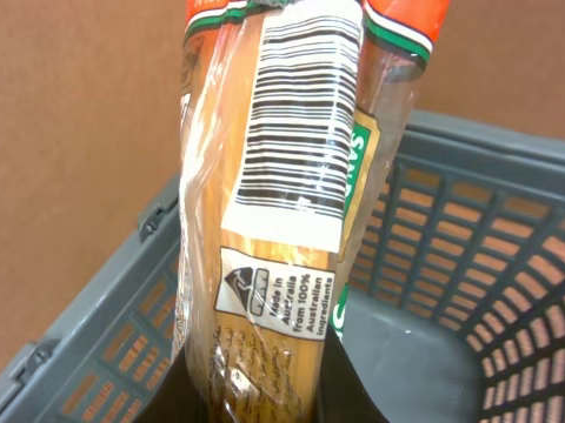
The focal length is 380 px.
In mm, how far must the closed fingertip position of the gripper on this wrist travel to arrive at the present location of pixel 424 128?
226

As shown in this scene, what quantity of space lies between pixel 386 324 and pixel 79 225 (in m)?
0.352

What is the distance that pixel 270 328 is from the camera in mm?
63

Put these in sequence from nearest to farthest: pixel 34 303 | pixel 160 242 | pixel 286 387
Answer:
pixel 286 387, pixel 160 242, pixel 34 303

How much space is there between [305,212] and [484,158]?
23.8 centimetres

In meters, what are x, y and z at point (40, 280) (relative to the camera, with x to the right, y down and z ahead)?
(-0.242, 0.069, 0.362)

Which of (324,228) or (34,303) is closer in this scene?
(324,228)

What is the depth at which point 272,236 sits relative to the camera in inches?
2.53

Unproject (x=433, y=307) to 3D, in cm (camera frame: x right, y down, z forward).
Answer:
(15.5, 9.9, 40.6)

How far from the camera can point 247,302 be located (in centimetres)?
6.4

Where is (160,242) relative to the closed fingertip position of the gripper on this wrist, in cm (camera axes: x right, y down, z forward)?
(-7.0, -1.4, 14.6)

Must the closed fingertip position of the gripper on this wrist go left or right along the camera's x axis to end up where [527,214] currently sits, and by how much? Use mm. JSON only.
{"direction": "right", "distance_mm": 177}

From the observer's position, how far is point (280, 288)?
0.207ft

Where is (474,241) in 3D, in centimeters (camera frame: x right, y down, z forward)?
(15.4, 2.4, 31.9)

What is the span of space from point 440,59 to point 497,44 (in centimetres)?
5.9

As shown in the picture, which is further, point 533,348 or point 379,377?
point 379,377

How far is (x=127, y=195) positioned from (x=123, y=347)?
0.235m

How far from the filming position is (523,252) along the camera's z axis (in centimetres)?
29.9

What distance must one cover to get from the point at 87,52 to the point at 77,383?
28.4 centimetres

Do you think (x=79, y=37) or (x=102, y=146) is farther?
(x=102, y=146)

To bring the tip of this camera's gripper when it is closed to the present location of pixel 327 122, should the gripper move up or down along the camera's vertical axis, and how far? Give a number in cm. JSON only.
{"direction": "up", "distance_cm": 4.9}

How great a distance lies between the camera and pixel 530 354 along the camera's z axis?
0.312 m

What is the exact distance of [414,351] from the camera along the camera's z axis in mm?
419

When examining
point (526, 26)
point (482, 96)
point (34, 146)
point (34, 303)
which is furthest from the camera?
point (482, 96)

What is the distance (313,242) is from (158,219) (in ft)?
0.647

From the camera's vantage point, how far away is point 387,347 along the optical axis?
0.425 meters

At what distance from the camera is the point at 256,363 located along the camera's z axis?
0.207 feet
